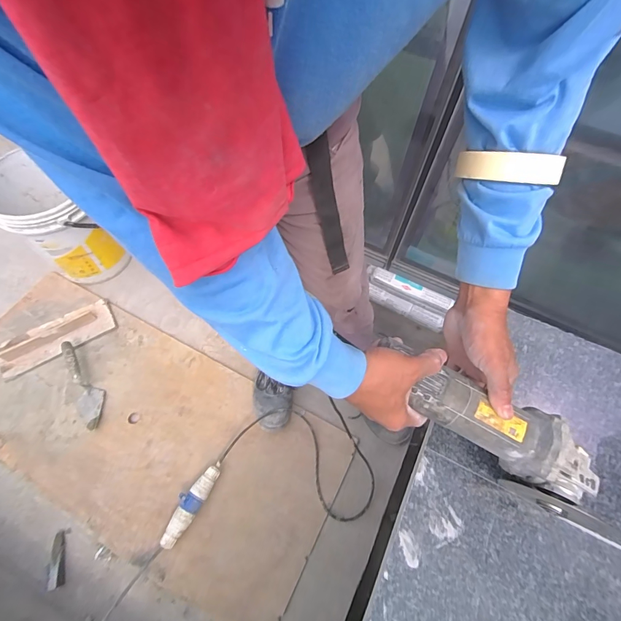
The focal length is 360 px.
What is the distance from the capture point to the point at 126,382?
1.111m

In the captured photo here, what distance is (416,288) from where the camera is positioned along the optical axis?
0.970 meters

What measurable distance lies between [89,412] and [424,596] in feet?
3.347

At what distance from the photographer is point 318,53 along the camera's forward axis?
234 mm

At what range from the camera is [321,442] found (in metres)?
1.031

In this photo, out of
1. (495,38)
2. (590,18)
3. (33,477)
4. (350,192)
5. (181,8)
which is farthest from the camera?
(33,477)

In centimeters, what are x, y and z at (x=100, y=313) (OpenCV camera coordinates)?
(-69.0, 0.9, 117.7)

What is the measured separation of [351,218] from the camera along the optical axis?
58.4cm

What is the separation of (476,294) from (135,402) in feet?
3.401

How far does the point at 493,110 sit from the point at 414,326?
2.610ft

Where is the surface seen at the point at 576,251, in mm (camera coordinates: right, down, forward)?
(608, -134, 819)

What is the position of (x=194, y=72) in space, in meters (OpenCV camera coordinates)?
(-0.051, -0.105, 0.158)

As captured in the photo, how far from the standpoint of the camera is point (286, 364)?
1.045 feet

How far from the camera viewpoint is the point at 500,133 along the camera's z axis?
1.042ft

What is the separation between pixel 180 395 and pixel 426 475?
2.785 feet

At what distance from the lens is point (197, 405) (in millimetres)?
1076

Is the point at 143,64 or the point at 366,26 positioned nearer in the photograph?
the point at 143,64

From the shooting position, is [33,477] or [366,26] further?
[33,477]

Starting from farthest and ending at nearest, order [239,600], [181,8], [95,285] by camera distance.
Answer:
[95,285] > [239,600] > [181,8]

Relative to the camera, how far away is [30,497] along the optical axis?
0.952 m

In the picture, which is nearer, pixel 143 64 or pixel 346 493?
pixel 143 64

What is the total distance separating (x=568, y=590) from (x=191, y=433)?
2.969 ft

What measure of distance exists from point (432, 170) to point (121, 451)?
3.507 ft
